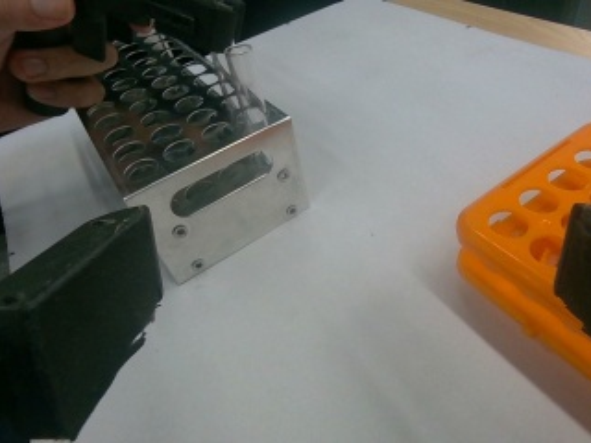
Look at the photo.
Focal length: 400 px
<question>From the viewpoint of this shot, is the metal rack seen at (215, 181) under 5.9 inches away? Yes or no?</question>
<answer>No.</answer>
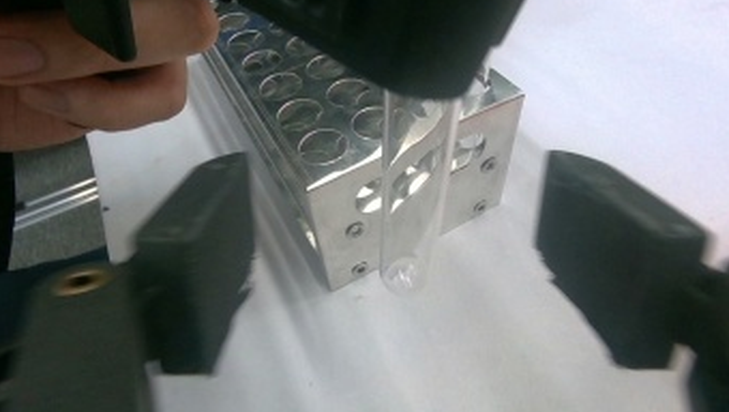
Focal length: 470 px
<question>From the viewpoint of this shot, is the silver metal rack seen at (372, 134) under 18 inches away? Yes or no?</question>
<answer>Yes.</answer>
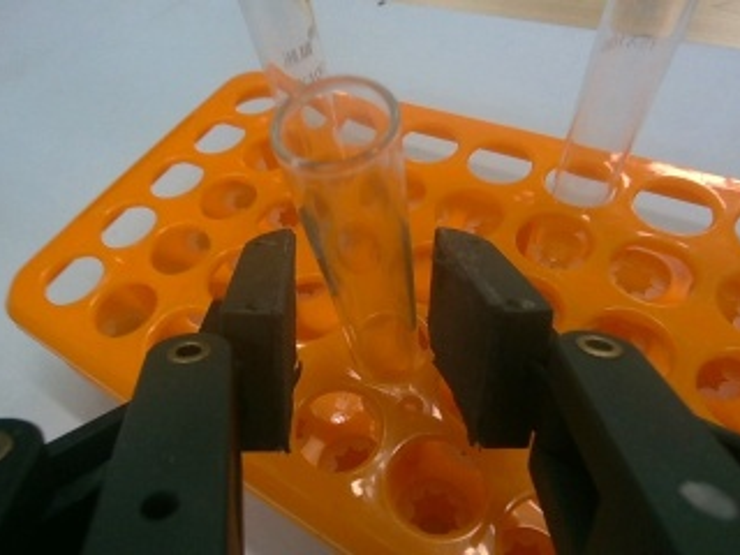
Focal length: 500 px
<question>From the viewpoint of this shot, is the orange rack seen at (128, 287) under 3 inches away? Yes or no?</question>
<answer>No.</answer>
